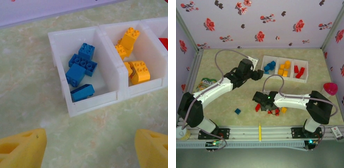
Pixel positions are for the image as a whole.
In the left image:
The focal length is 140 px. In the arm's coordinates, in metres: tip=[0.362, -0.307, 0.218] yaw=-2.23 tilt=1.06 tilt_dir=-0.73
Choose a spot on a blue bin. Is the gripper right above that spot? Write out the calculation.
Blue bin: at (92, 105)
Where the gripper would land: (76, 152)
Offset right in the image ≈ 0.025 m
Offset up in the image ≈ 0.084 m
Image right, in the arm's axes = (cos(yaw), sin(yaw)) = (cos(-2.23), sin(-2.23)) = (-0.612, -0.790)
Image up, in the arm's axes = (-sin(yaw), cos(yaw)) = (0.790, -0.612)
Move = offset right * image right + offset up * image up = 0.025 * (-0.612, -0.790) + 0.084 * (0.790, -0.612) = (0.051, -0.071) m
Goal = tip + move = (0.362, -0.307) + (0.051, -0.071) = (0.413, -0.378) m
Distance to move = sqrt(0.051^2 + (-0.071)^2) = 0.087 m
Lined up (within 0.02 m)? 0.087 >= 0.02, so no
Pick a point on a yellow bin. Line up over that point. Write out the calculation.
Yellow bin: at (145, 87)
Where the gripper would land: (76, 152)
Offset right in the image ≈ 0.143 m
Offset up in the image ≈ 0.132 m
Image right, in the arm's axes = (cos(yaw), sin(yaw)) = (cos(-2.23), sin(-2.23)) = (-0.612, -0.790)
Image up, in the arm's axes = (-sin(yaw), cos(yaw)) = (0.790, -0.612)
Move = offset right * image right + offset up * image up = 0.143 * (-0.612, -0.790) + 0.132 * (0.790, -0.612) = (0.017, -0.194) m
Goal = tip + move = (0.362, -0.307) + (0.017, -0.194) = (0.379, -0.501) m
Distance to move = sqrt(0.017^2 + (-0.194)^2) = 0.195 m
Lined up before moving (within 0.02 m)? 0.195 >= 0.02, so no
